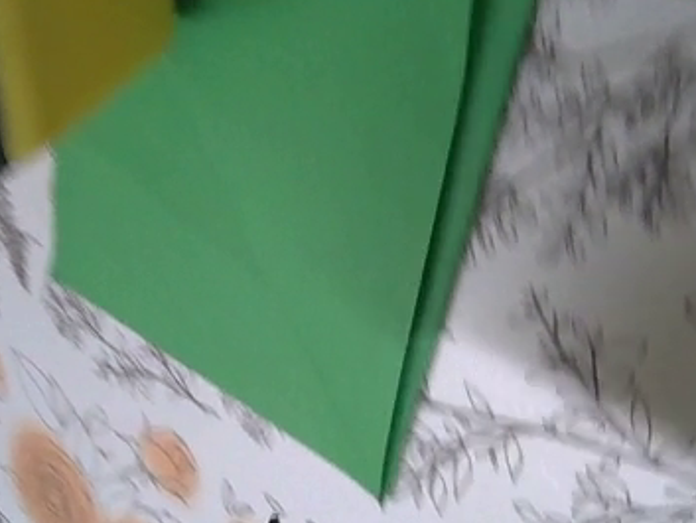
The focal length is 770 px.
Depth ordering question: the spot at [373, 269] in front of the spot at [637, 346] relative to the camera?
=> No
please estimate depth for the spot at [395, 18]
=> 11.4 centimeters
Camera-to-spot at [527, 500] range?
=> 12.2 centimeters
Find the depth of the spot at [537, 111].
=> 10.6 centimeters
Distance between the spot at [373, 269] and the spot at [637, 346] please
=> 4.1 centimeters
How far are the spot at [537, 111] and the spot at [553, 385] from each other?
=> 3.9 centimeters
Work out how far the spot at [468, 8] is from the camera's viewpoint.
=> 10.7 centimeters
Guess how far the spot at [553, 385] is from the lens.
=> 11.5 centimeters
